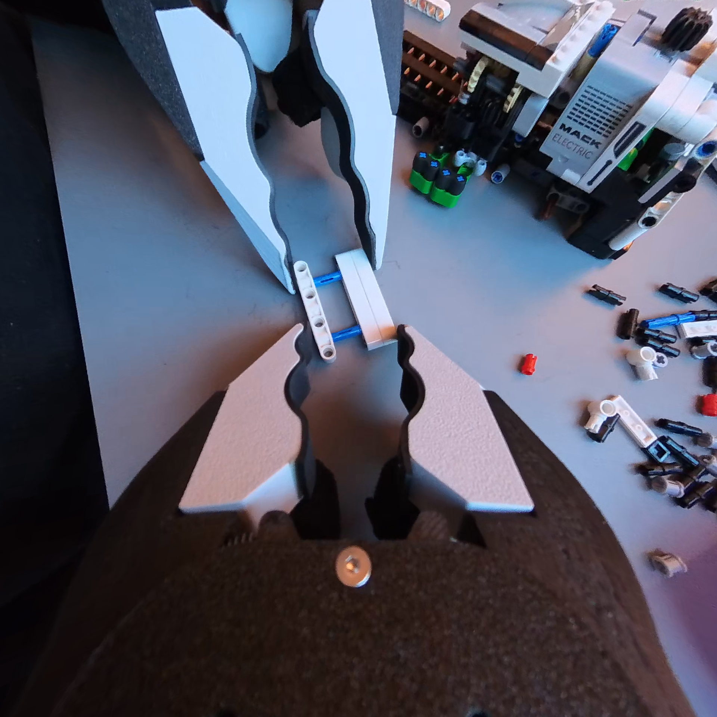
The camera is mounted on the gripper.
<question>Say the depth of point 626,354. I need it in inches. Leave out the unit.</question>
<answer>6.0</answer>
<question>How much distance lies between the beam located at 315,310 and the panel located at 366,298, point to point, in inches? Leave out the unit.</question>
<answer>1.1</answer>
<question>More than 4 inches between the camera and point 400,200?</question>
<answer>Yes.</answer>
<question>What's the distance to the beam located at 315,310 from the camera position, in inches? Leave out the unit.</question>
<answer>6.1</answer>
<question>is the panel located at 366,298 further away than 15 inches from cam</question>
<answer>No.</answer>
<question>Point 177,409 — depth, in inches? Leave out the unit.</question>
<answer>5.7</answer>
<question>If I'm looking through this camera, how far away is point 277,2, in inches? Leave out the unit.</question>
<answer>4.6</answer>
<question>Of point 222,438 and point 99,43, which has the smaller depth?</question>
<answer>point 222,438</answer>
